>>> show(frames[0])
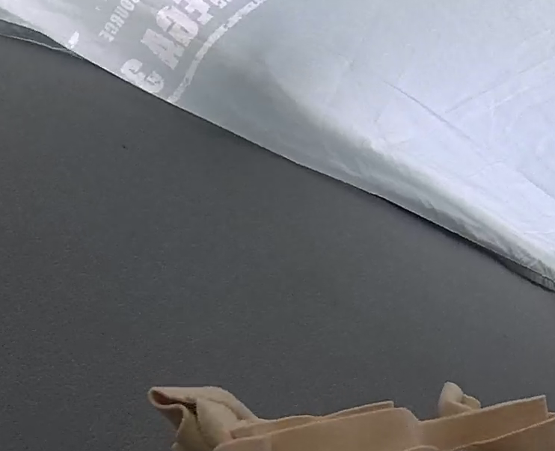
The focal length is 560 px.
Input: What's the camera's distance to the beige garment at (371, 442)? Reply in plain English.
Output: 16.8 cm from the camera.
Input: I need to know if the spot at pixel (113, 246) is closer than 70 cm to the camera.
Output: yes
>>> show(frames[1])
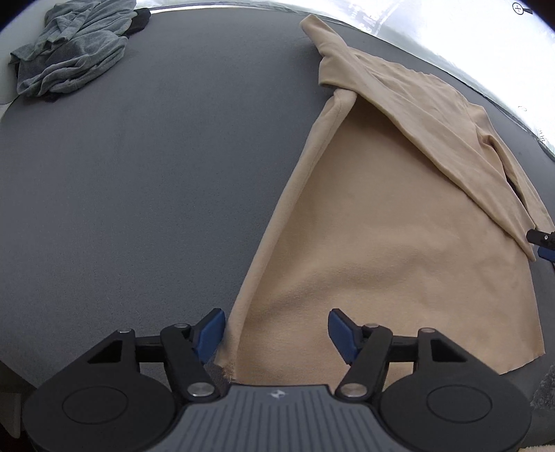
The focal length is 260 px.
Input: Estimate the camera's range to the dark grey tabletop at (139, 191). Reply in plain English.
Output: Roughly 19.6 cm.
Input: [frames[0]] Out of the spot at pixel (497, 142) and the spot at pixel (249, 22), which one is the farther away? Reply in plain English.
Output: That's the spot at pixel (497, 142).
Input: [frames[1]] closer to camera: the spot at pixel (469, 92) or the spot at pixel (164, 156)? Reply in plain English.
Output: The spot at pixel (164, 156), I think.
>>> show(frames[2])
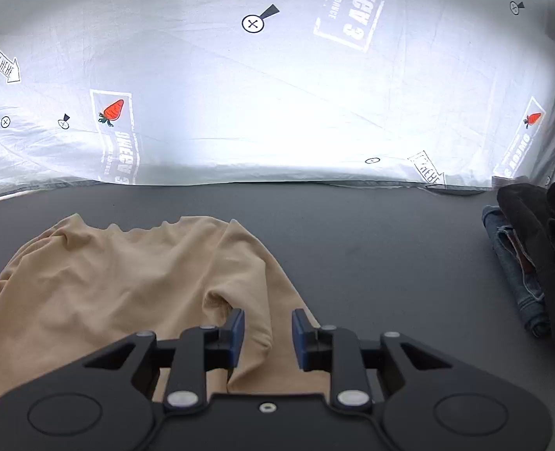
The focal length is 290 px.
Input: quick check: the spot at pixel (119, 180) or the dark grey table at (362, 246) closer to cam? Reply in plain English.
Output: It looks like the dark grey table at (362, 246) is nearer.
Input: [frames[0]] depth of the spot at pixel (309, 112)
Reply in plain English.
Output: Roughly 41.0 cm.
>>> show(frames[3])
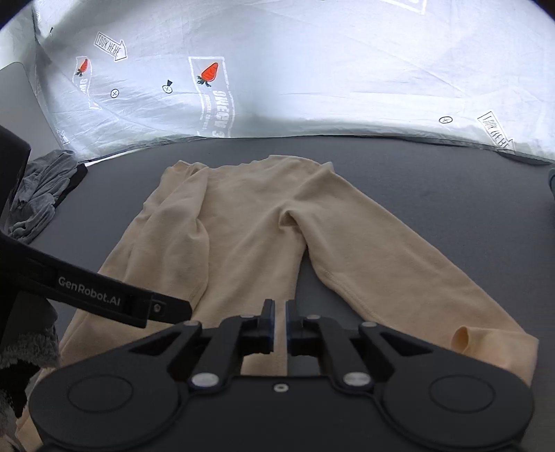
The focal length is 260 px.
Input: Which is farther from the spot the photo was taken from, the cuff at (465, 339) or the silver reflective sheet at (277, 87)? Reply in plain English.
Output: Looks like the silver reflective sheet.
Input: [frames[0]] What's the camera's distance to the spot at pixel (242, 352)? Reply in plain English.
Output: Approximately 26.4 cm.
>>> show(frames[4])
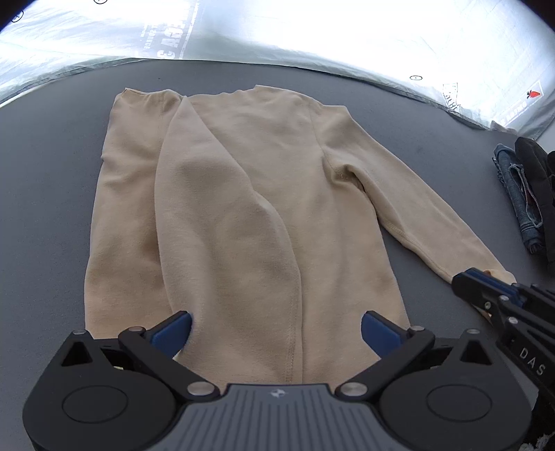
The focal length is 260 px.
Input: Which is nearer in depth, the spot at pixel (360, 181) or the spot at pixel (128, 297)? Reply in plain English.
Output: The nearer one is the spot at pixel (128, 297).
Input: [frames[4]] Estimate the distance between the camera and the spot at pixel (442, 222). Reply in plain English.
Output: The camera is 26.8 cm from the spot at pixel (442, 222).
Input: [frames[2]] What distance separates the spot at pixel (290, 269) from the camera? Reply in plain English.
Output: It's roughly 35.9 cm from the lens.
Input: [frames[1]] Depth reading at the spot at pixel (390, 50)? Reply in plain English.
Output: Its depth is about 37.6 cm.
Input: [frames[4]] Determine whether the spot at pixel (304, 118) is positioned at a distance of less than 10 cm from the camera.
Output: no
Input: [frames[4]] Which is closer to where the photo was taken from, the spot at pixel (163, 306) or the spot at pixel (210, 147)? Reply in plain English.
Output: It's the spot at pixel (163, 306).
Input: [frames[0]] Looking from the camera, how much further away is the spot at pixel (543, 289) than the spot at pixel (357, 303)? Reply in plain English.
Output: It's 22.9 cm farther away.
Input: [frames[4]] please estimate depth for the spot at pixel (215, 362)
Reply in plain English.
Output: Roughly 15.1 cm.
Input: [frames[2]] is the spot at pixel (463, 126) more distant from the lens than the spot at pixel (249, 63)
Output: yes
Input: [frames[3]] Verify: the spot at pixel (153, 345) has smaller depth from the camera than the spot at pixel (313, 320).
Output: yes
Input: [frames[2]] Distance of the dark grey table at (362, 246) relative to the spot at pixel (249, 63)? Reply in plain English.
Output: Somewhere around 30.5 cm.
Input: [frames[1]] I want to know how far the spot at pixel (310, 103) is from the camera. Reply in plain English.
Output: Maybe 25.9 cm.
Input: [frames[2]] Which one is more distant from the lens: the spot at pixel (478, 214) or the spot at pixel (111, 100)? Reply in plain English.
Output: Farther: the spot at pixel (478, 214)
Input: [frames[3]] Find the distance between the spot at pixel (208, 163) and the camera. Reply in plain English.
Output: I'd say 46.5 cm.
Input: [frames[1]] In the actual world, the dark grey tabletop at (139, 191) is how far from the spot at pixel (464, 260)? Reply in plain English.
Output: Roughly 30.9 cm in a straight line.
